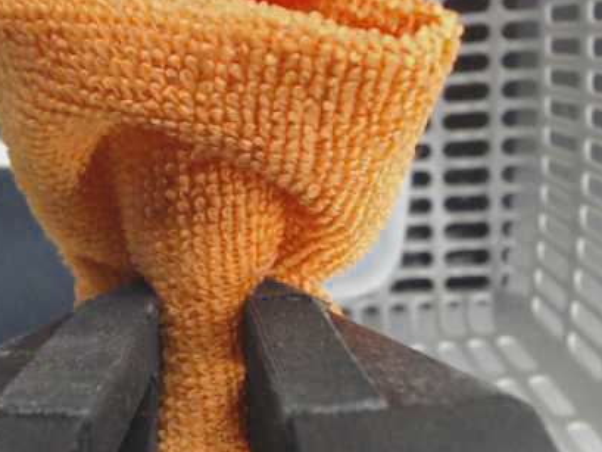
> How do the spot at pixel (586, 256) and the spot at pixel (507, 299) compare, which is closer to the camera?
spot at pixel (586, 256)
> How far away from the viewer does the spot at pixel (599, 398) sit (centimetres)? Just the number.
41
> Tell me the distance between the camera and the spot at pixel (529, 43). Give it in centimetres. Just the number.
46
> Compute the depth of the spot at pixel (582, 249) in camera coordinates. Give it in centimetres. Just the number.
43
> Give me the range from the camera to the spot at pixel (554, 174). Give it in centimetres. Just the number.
46
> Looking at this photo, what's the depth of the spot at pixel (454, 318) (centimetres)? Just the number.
50
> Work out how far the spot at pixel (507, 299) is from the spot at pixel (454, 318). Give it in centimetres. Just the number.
3
